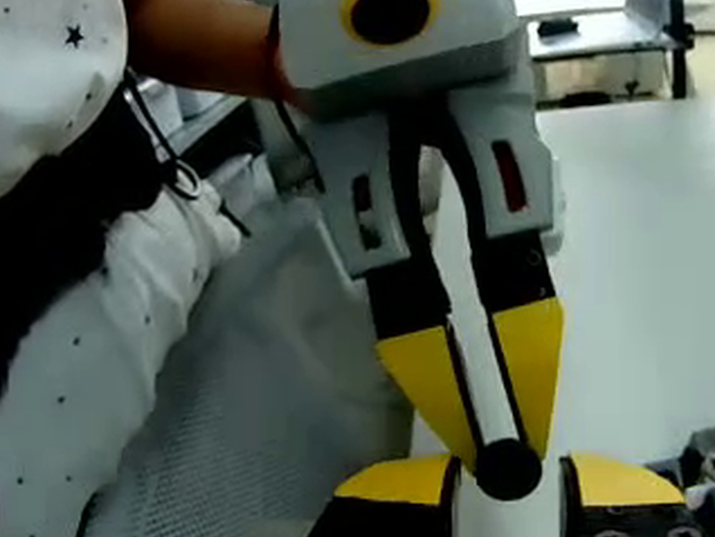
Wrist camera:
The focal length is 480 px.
Q: Which of the small dark rubber stopper at (507, 468) and the surface at (327, 320) is at the front, depth-wise?
A: the small dark rubber stopper at (507, 468)
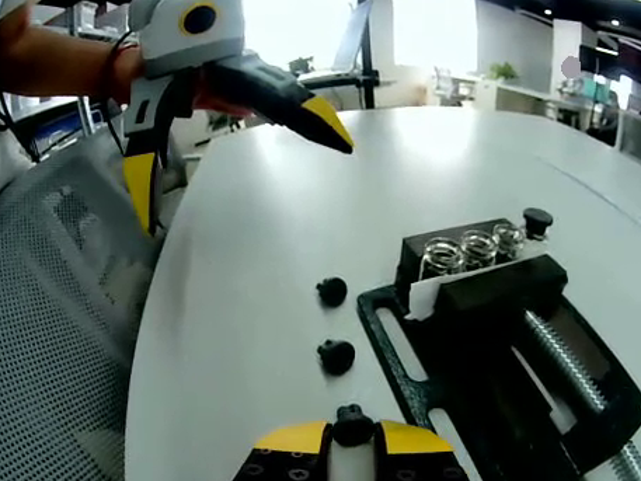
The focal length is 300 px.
Q: Which of the surface at (537, 104) and the stopper at (351, 422) is at the front, depth-wise?
A: the stopper at (351, 422)
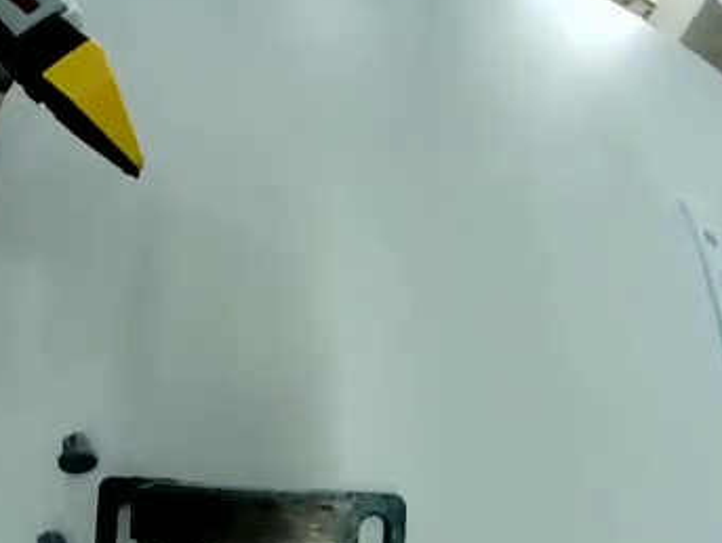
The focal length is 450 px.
Q: Which of the surface at (386, 245) and the surface at (352, 116) is at the front, depth-wise?
A: the surface at (386, 245)
